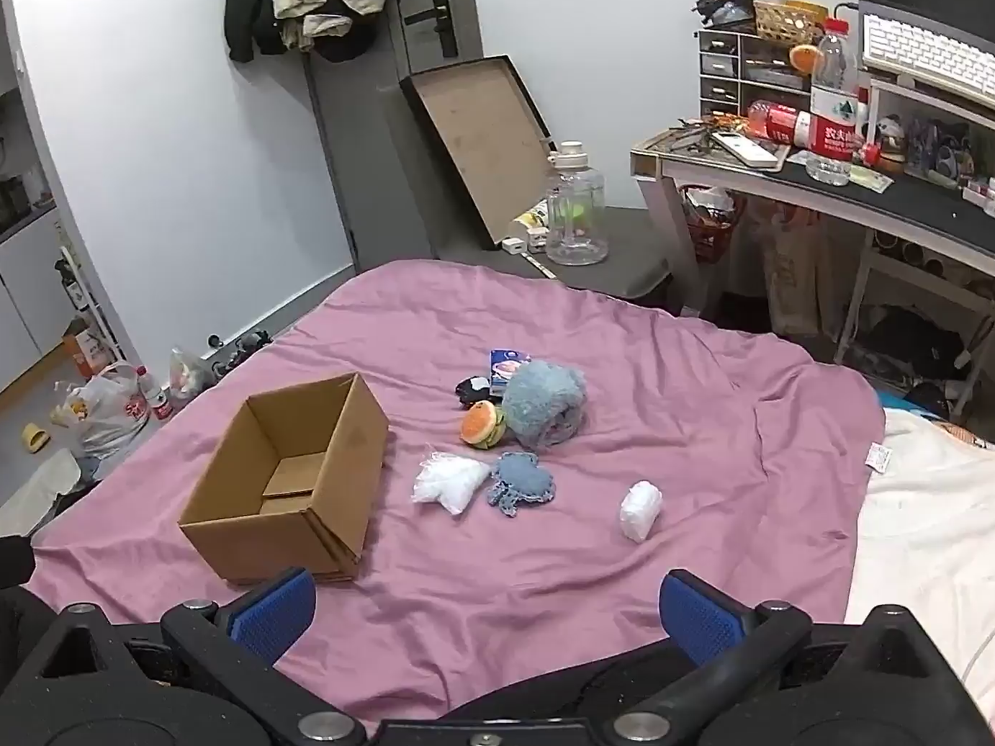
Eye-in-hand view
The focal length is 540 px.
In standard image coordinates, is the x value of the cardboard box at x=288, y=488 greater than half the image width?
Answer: No
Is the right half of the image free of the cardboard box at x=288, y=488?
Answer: Yes
